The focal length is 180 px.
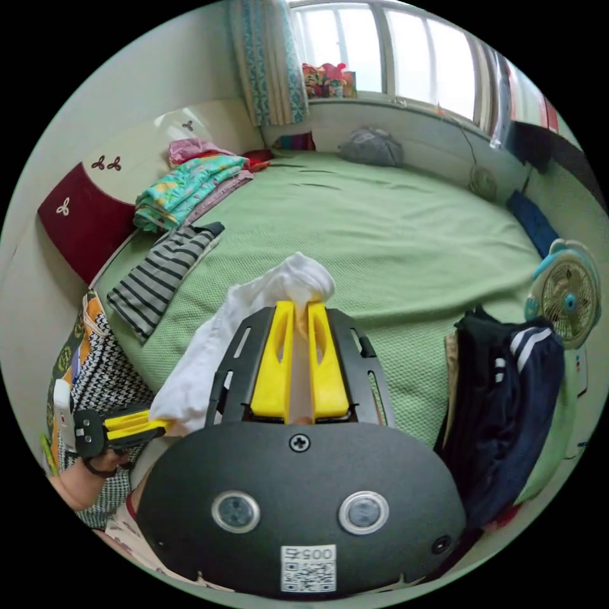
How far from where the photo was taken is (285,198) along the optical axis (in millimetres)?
624

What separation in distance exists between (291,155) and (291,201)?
857 mm

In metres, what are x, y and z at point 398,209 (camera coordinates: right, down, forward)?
(0.348, -0.356, 0.540)

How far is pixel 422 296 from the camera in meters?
0.34

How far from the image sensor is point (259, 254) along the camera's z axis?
17.24 inches

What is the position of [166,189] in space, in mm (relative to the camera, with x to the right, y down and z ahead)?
(-582, -496, 519)

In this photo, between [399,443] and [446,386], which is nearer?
[399,443]

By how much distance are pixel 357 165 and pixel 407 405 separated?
47.97 inches

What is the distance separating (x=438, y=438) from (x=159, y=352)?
595 mm

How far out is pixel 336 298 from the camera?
0.35 meters

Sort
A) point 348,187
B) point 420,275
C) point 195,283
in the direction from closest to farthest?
point 420,275 → point 195,283 → point 348,187

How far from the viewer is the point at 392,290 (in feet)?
1.16

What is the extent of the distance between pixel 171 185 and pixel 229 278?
62.9cm

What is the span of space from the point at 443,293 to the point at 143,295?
0.77 metres

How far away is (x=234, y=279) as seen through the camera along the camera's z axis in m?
0.41

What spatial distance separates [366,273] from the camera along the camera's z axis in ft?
1.27

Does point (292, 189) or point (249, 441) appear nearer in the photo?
point (249, 441)

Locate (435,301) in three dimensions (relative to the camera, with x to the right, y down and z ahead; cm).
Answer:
(26.8, -1.1, 30.3)

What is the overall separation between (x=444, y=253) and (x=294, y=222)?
44.8cm

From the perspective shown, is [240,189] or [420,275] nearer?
[420,275]

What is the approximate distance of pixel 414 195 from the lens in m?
0.62

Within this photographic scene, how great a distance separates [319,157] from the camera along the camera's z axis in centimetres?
97.5

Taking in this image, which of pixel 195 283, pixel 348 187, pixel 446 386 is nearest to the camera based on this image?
pixel 446 386
